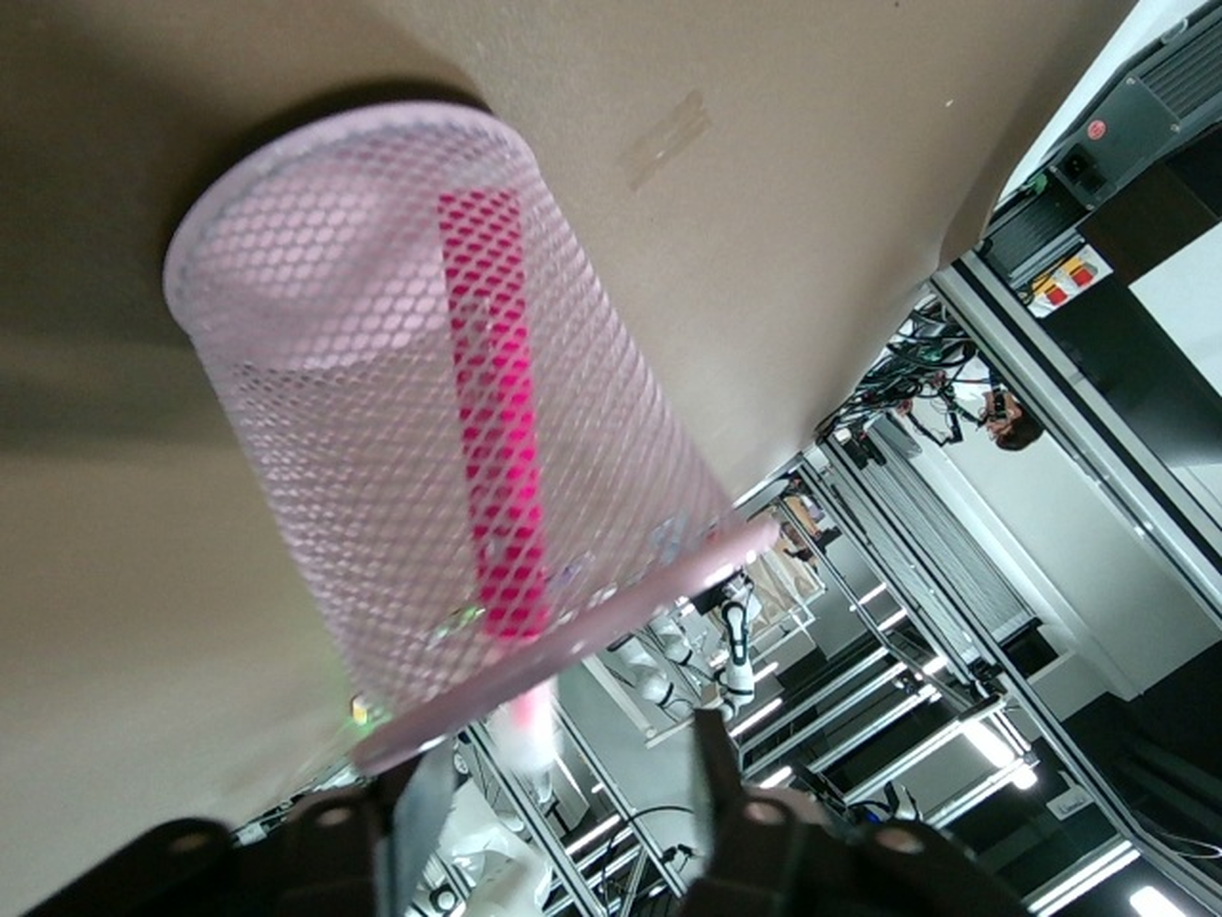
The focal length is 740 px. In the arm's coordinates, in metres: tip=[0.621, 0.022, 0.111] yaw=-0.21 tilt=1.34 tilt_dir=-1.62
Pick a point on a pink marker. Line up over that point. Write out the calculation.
Pink marker: pixel (482, 218)
Where the gripper would land: (294, 346)
Offset right in the picture ≈ 0.048 m
Offset up in the picture ≈ 0.048 m
Picture right, in the arm's axes = (cos(yaw), sin(yaw)) = (cos(-0.21), sin(-0.21)) = (0.978, -0.208)
Picture up, in the arm's axes = (-sin(yaw), cos(yaw)) = (0.208, 0.978)
Move = offset right × picture right + offset up × picture up = 0.048 × (0.978, -0.208) + 0.048 × (0.208, 0.978) = (0.057, 0.037) m
Target = tip + move = (0.621, 0.022) + (0.057, 0.037) = (0.678, 0.059) m
Length of the move = √(0.057² + 0.037²) = 0.068 m
Lined up to begin with (within 0.02 m)? 0.068 ≥ 0.02, so no
